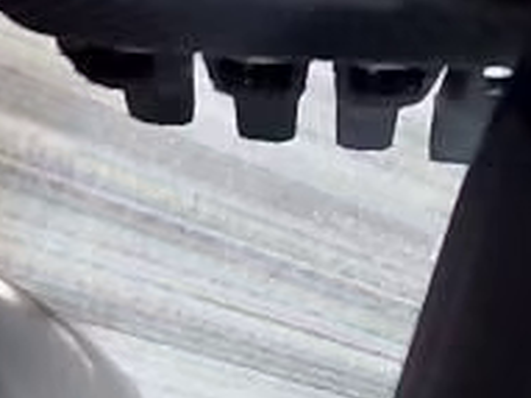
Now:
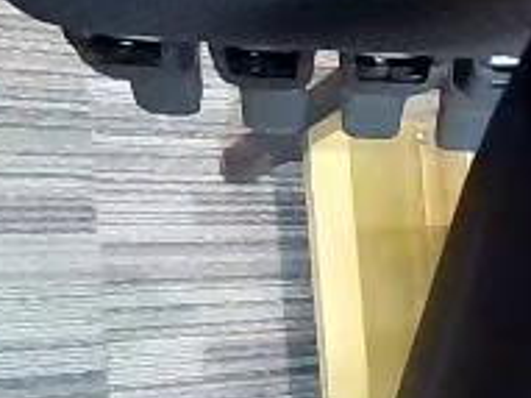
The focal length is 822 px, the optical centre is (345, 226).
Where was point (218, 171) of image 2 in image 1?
hidden
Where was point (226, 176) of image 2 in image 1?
hidden
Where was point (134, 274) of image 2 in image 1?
out of view
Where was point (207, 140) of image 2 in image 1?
hidden
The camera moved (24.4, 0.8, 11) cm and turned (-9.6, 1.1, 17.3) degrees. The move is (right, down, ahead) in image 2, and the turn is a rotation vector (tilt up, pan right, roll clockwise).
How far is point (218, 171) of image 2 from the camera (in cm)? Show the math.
Same point in image 1: hidden, so can't triangulate
Depth ≈ 61.4 cm
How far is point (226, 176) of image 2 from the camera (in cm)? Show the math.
Same point in image 1: hidden, so can't triangulate
Depth ≈ 61.6 cm
